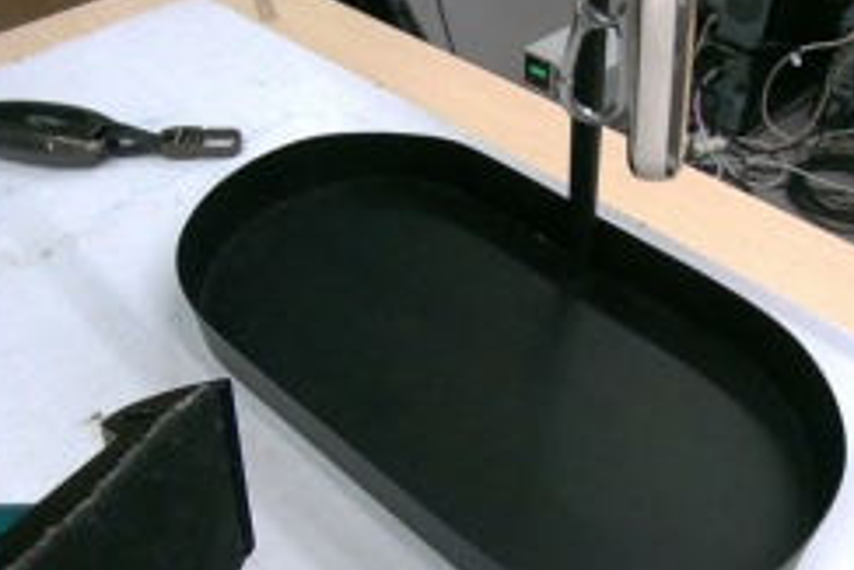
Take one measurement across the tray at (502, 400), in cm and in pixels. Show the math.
Actual size ~ 29.3 cm
Opposite edges: (204, 200), (796, 554)
Size in the image = sqrt((796 - 204)**2 + (554 - 200)**2) = 690 px
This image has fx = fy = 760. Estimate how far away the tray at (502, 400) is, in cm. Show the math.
Depth = focal length * actual size / size in the image = 760 * 29.3 / 690 = 32.3 cm
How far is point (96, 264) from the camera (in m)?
0.358
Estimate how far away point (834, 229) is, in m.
1.386
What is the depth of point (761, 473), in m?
0.287
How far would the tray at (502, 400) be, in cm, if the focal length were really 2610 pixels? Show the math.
Depth = focal length * actual size / size in the image = 2610 * 29.3 / 690 = 110.8 cm
